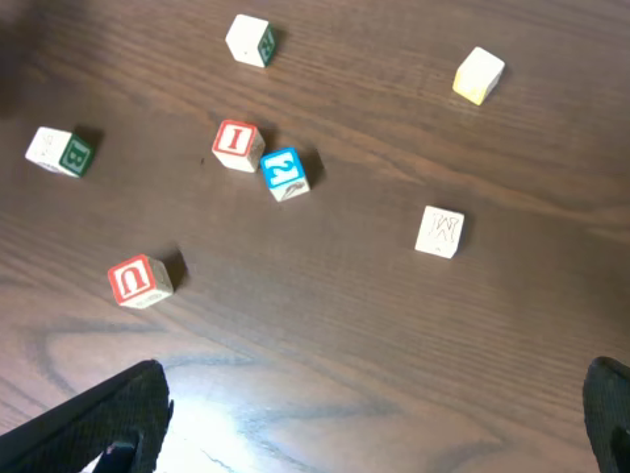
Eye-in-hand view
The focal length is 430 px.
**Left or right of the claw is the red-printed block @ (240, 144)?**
left

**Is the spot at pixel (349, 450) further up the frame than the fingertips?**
no

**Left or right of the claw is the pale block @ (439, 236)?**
right

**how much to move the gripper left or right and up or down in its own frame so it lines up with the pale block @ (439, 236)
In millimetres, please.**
right 52; down 64

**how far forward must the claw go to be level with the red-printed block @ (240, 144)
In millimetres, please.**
276

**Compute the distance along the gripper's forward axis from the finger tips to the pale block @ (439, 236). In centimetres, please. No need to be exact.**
22

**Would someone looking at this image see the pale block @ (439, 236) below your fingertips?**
no

